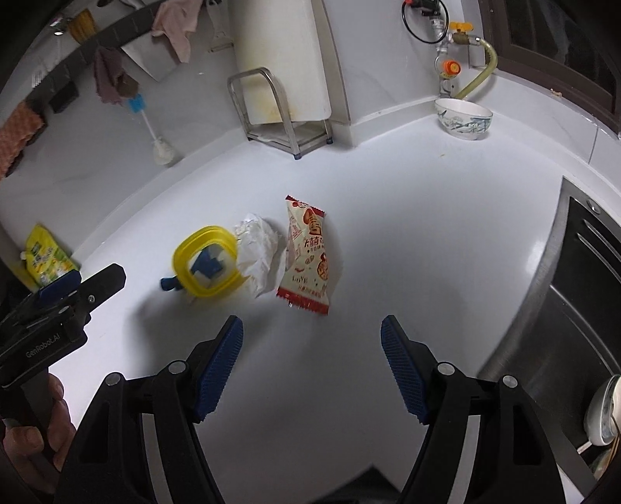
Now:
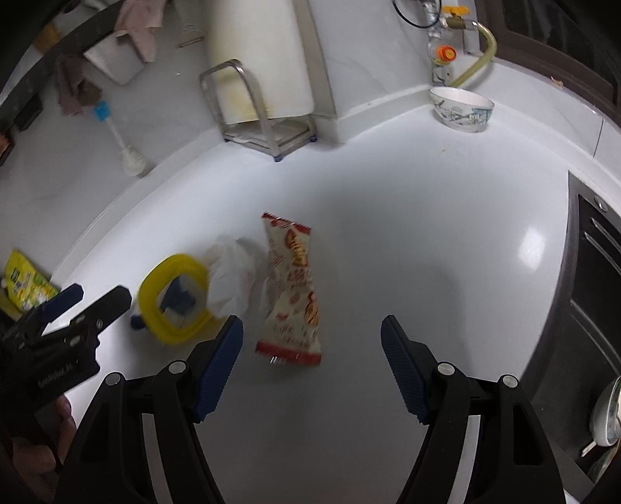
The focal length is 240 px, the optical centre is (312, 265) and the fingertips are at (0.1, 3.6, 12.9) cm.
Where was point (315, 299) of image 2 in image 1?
[326, 260]
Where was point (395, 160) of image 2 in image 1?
[399, 162]
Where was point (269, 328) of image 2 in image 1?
[288, 278]
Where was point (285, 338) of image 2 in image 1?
[300, 286]
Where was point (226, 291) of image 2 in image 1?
[253, 255]
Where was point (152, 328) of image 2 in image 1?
[184, 285]
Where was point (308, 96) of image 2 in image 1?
[326, 103]
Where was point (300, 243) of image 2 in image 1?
[316, 219]
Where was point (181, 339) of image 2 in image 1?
[209, 295]
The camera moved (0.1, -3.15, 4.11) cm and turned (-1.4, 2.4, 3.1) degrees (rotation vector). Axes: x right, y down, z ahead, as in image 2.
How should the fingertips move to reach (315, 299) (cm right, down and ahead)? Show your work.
Same point in image 1: (326, 260)
Lens distortion: small
Without the rotation = (326, 260) rotated by (1.4, -2.4, -3.1) degrees = (315, 254)
Shift in y = 254 - 299 = -45 px
Pixels from centre = 254 - 265 = -11 px
Depth = (focal length · move down - pixels from centre · move ahead) / shift = (240 · (-3.15) - (-11) · 4.11) / (-45) = (-756 - (-45.21)) / (-45) = -710.79 / (-45) = 15.8 cm
Right of the camera = (x - centre x) · depth / focal length = (315 - 312) · 15.8 / 240 = 0.2 cm
Down from the camera = (y - centre y) · depth / focal length = (299 - 265) · 15.8 / 240 = 2.2 cm
From the fingertips = (right, down, depth) - fingertips = (0.2, 2.2, 15.8) - (0.1, 3.6, 12.9) = (0.1, -1.4, 2.9) cm
Would the fingertips close on that exact spot? no
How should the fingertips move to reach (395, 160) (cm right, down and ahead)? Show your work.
Same point in image 1: (399, 162)
Lens distortion: too large to triangulate
Depth by eye ≈ 26.9 cm
Right of the camera ≈ 10.6 cm
Down from the camera ≈ -13.2 cm
From the fingertips = (right, down, depth) - fingertips = (10.6, -13.2, 26.9) - (0.1, 3.6, 12.9) = (10.5, -16.8, 14.0) cm
Would the fingertips close on that exact spot? no
